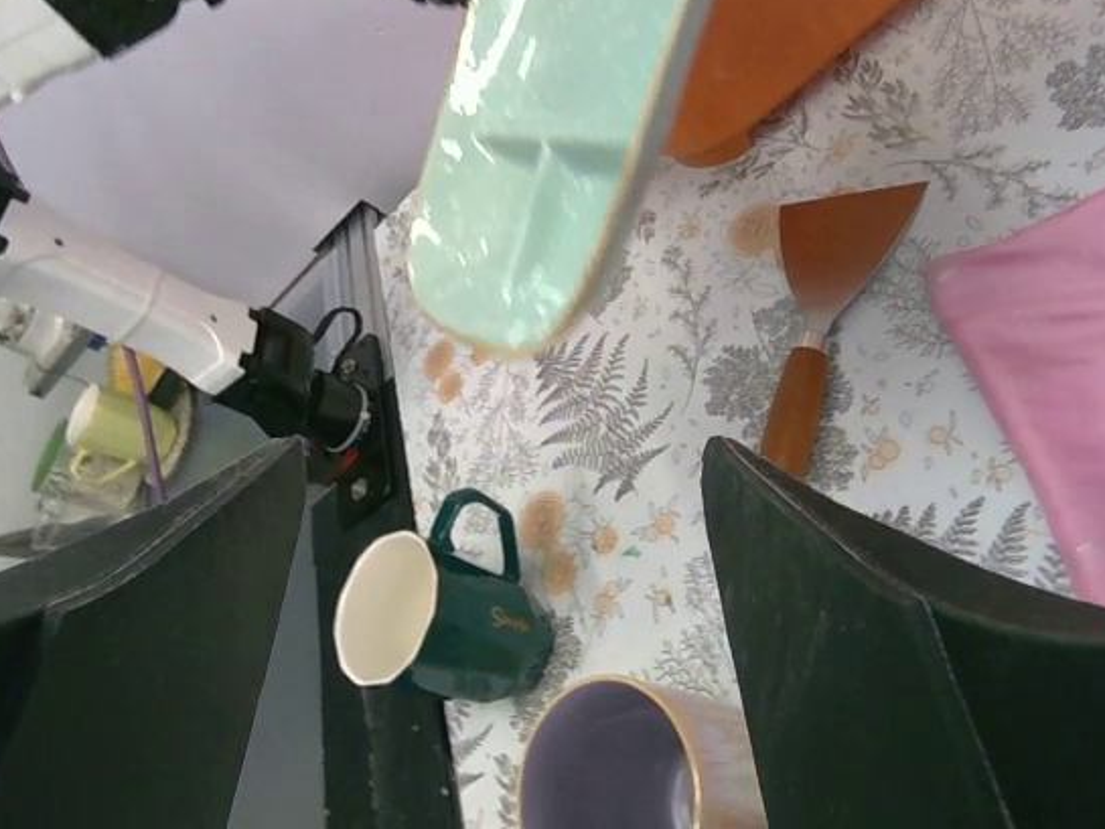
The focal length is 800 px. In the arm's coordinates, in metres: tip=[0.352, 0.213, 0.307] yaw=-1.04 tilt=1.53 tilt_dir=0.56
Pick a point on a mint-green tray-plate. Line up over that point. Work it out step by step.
Mint-green tray-plate: pixel (574, 57)
Where the gripper would land: (959, 718)
Error right in the picture ≈ 0.003 m
Error up in the picture ≈ 0.163 m
Picture right, in the arm's axes = (cos(yaw), sin(yaw)) = (cos(-1.04), sin(-1.04)) = (0.506, -0.862)
Picture up, in the arm's axes = (-sin(yaw), cos(yaw)) = (0.862, 0.506)
Move = error right × picture right + error up × picture up = 0.003 × (0.506, -0.862) + 0.163 × (0.862, 0.506) = (0.142, 0.080) m
Goal = tip + move = (0.352, 0.213) + (0.142, 0.080) = (0.494, 0.293) m
Length of the move = √(0.142² + 0.080²) = 0.163 m
Lined up before the move (within 0.02 m)? 0.163 ≥ 0.02, so no
